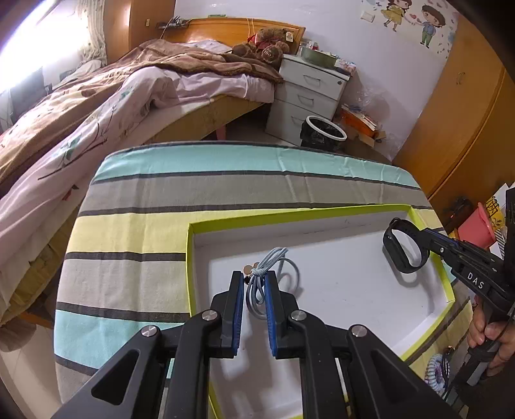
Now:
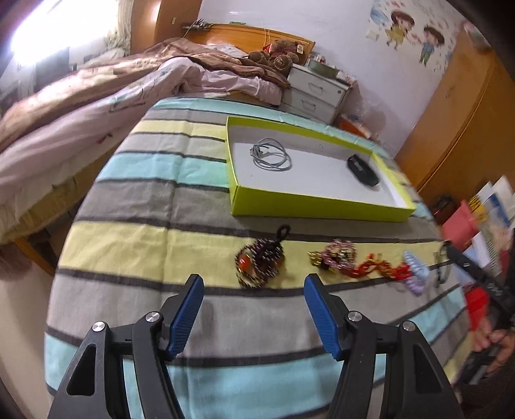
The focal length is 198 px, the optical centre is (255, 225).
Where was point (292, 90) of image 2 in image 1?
[285, 84]
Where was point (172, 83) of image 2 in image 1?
[136, 106]
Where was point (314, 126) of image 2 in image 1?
[329, 166]
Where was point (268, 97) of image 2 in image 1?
[259, 96]
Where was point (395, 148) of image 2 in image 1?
[401, 138]
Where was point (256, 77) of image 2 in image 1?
[243, 75]
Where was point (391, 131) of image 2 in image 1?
[396, 120]
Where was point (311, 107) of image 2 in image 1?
[309, 102]
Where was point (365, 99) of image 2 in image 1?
[366, 87]
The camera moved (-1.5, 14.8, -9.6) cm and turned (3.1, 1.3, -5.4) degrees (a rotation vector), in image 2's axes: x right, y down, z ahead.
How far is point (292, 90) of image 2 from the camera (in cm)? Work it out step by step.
Same point in image 1: (285, 84)
Lens distortion: too large to triangulate
Depth by eye ≈ 108.5 cm
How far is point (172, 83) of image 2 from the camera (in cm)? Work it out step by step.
Same point in image 1: (136, 106)
Lens distortion: too large to triangulate
Depth by eye ≈ 49.4 cm
